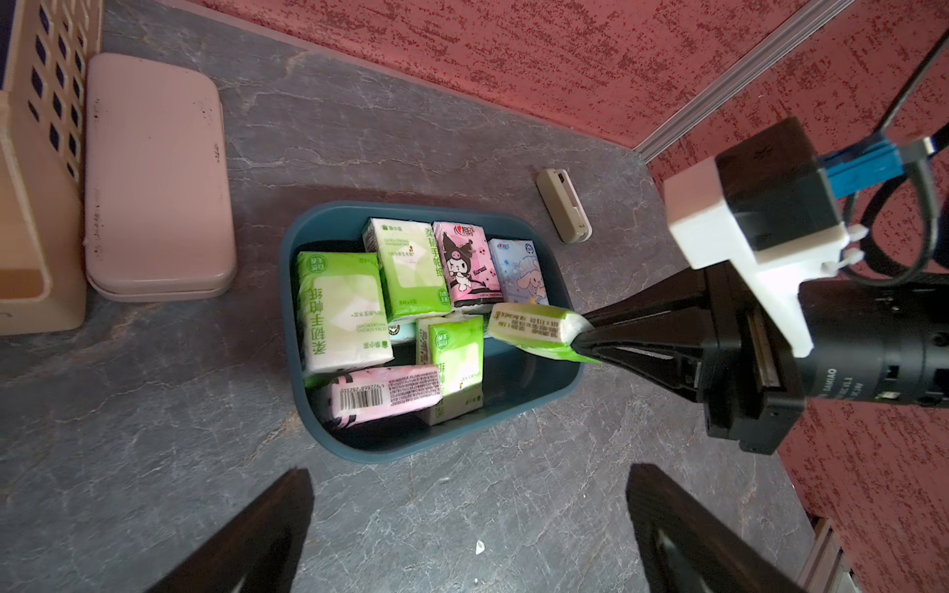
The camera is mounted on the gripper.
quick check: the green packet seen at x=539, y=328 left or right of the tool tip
right
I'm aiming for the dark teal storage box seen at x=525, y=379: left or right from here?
right
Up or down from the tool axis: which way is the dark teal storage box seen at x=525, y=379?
down
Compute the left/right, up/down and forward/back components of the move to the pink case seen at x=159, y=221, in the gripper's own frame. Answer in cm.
left 19.1, up 3.3, forward 14.0
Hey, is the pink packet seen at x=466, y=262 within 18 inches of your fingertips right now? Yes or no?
Yes
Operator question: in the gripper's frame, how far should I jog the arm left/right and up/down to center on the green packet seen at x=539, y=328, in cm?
right 4.5, down 2.9
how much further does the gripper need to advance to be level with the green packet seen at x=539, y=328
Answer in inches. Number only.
4.9
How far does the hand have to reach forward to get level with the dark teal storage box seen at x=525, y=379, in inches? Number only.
7.7
